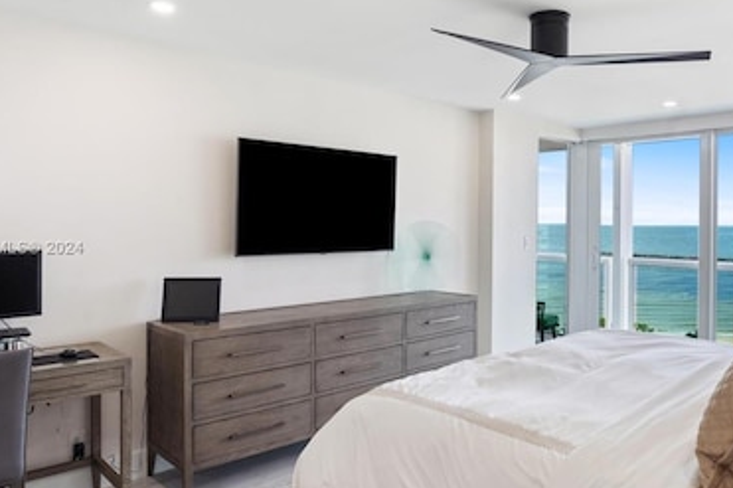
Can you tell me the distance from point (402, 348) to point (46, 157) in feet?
7.33

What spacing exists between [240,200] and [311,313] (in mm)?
809

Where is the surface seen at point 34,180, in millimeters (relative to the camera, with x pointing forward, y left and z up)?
(3247, 1587, 307)

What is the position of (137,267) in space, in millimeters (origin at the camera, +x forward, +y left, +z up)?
(3541, 1222, -133)

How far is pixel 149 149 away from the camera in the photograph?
3561 millimetres

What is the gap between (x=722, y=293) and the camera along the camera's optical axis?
490 centimetres

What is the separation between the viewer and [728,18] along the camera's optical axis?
8.52 feet

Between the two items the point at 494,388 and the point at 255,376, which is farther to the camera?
the point at 255,376

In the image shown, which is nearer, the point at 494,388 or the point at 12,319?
the point at 494,388

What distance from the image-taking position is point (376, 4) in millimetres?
2735

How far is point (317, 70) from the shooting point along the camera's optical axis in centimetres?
401

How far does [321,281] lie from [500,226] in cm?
174

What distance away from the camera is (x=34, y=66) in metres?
3.23

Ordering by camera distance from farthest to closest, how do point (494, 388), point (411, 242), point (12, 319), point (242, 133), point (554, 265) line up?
point (554, 265) → point (411, 242) → point (242, 133) → point (12, 319) → point (494, 388)

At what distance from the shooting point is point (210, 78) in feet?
12.3

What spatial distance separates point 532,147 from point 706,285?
1.99 meters

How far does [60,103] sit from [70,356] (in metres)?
1.27

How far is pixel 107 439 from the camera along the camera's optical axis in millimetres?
3444

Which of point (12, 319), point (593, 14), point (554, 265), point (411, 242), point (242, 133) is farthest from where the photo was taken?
point (554, 265)

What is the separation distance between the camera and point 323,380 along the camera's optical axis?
11.8 feet

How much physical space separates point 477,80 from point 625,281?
2984 mm

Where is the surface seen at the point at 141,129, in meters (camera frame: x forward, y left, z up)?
(3.54, 1.20, 0.63)

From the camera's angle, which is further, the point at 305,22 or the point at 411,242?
the point at 411,242
